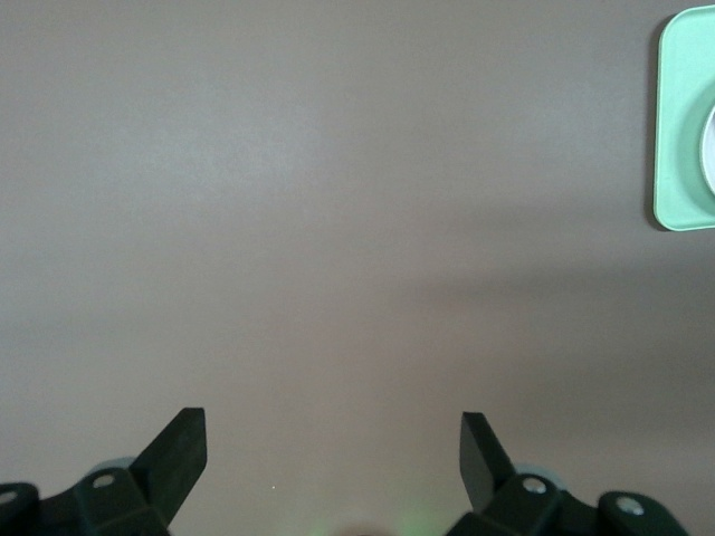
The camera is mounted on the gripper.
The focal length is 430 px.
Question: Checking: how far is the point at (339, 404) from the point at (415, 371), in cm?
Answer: about 12.0 centimeters

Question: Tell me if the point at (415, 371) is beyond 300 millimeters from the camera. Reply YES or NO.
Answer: YES

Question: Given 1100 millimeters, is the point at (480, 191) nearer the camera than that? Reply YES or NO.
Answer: YES

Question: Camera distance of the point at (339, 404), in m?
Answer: about 0.626 meters

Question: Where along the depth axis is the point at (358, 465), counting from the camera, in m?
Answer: about 0.644 meters

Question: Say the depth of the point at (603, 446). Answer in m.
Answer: about 0.631 meters

